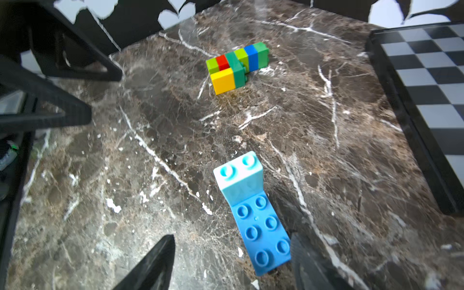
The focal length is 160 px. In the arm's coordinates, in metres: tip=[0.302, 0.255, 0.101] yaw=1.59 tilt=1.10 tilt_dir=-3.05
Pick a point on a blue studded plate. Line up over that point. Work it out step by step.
Blue studded plate: at (261, 231)
Where the gripper would land: (242, 257)
Error right in the image: about 0.019 m
Error up in the image: about 0.011 m
Image right, in the arm's axes = (cos(yaw), sin(yaw)) = (cos(1.59), sin(1.59)) = (-0.019, 1.000)
Image up, in the arm's axes = (-sin(yaw), cos(yaw)) = (-1.000, -0.019)
Move = error right * image right + error up * image up = 0.019 * (-0.019, 1.000) + 0.011 * (-1.000, -0.019) = (-0.011, 0.019) m
Target = tip + move = (0.302, 0.255) + (-0.011, 0.019) = (0.291, 0.274) m
Length of the move = sqrt((-0.011)^2 + 0.019^2) = 0.022 m
Lined up already (within 0.02 m)? 0.022 >= 0.02, so no
